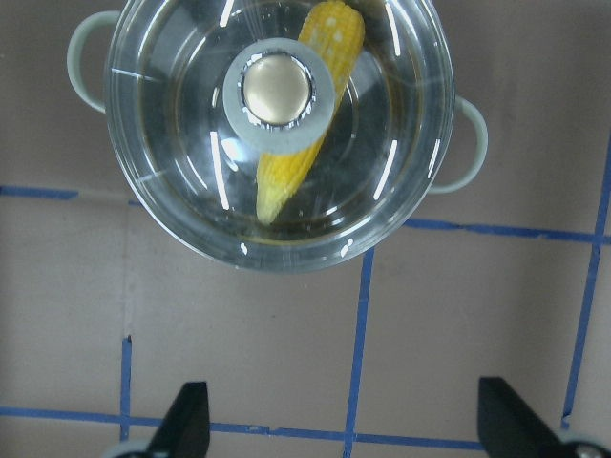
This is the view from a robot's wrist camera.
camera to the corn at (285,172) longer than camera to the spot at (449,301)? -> No
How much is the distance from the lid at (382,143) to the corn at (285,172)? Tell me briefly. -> A string stretched from the lid at (382,143) to the corn at (285,172) would measure 9.2 centimetres.
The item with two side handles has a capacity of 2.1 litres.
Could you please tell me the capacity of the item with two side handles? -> 2.1 litres
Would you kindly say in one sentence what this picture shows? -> It shows a yellow corn cob under the clear lid of a two-handled pot on a tan surface with blue lines.
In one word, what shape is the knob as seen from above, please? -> Round
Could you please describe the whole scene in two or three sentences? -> A pot with two pale handles sits on a tan surface marked with blue lines, and a yellow corn cob is visible through its clear, round lid. The lid has a grey knob with a cream centre. Two dark gripper fingers reach in at the bottom corners of the picture.
